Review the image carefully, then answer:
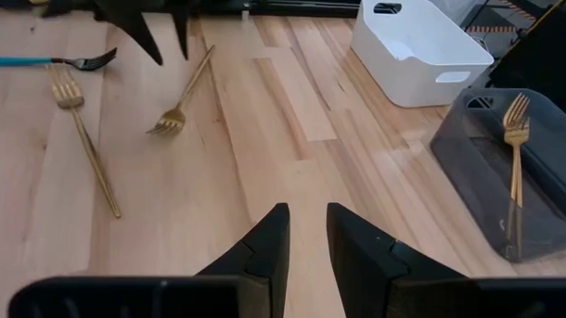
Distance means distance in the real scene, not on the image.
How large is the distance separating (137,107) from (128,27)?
9.7cm

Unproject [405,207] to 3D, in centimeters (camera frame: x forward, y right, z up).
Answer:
(33.6, 13.7, -5.4)

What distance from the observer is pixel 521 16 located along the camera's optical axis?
10.334 ft

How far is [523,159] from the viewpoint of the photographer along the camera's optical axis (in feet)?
1.35

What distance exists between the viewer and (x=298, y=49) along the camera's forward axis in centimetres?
50.2

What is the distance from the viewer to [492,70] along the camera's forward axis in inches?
88.75

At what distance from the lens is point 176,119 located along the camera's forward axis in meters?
0.35

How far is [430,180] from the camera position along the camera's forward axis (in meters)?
0.37

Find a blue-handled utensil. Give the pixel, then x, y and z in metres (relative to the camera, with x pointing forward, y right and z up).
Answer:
(45, 60), at (0.373, -0.294, 0.122)

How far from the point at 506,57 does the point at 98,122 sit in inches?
100.56

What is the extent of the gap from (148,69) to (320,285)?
342mm

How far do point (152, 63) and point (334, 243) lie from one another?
40.3 cm

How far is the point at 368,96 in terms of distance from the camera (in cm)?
45.6

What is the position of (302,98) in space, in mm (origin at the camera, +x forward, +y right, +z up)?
(424, 28, 84)

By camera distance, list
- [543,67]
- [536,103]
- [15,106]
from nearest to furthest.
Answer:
[15,106] < [536,103] < [543,67]

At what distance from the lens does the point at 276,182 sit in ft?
1.07

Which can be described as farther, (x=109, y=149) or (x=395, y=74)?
(x=395, y=74)

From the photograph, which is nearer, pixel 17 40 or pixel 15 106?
pixel 15 106
